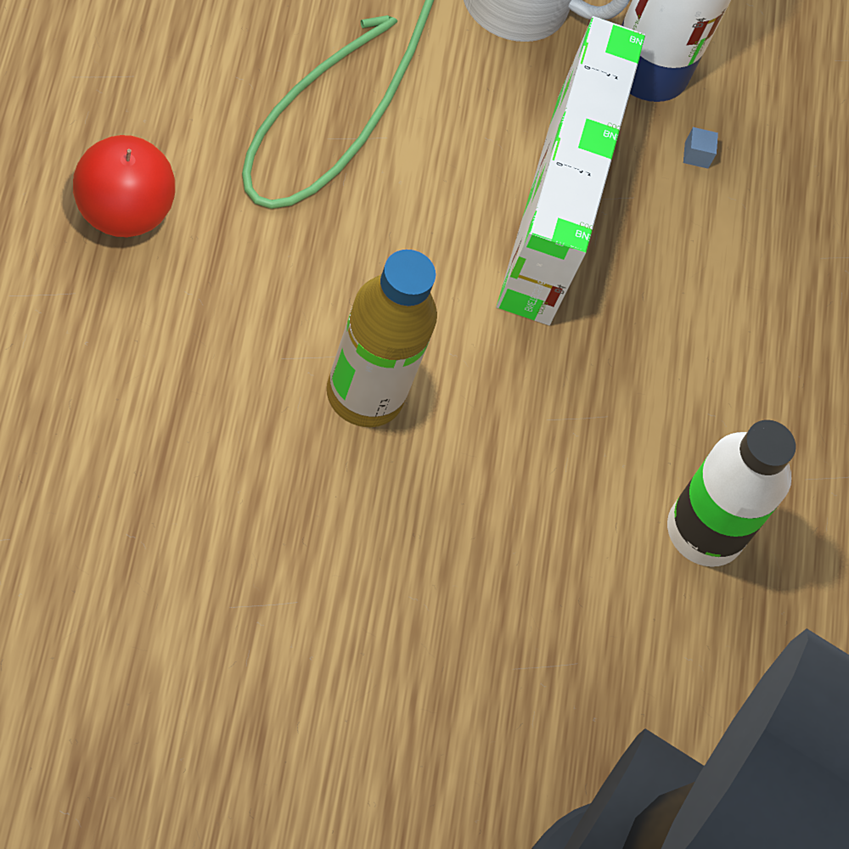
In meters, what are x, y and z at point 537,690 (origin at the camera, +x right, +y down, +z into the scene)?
(0.068, 0.159, 1.294)

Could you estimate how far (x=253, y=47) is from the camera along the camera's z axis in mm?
1469

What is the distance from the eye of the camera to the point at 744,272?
1.465m

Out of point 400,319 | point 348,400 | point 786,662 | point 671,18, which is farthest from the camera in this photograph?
point 671,18

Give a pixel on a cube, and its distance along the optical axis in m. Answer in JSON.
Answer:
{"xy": [700, 148], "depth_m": 1.483}

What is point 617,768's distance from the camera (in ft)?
3.777

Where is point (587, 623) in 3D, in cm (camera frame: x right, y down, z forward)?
(9.9, 12.1, 132.1)

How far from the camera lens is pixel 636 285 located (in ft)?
4.732

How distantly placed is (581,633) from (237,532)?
217 mm

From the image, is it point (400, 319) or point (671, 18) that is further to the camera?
point (671, 18)

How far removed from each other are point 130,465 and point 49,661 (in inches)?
5.31

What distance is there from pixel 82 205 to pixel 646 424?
38.3 centimetres

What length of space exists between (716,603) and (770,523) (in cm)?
7.0

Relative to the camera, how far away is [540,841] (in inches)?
47.91

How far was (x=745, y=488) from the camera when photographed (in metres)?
1.274

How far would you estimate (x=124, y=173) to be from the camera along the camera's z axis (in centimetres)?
133.4

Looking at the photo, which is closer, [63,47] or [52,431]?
[52,431]

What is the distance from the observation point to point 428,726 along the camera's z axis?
1270mm
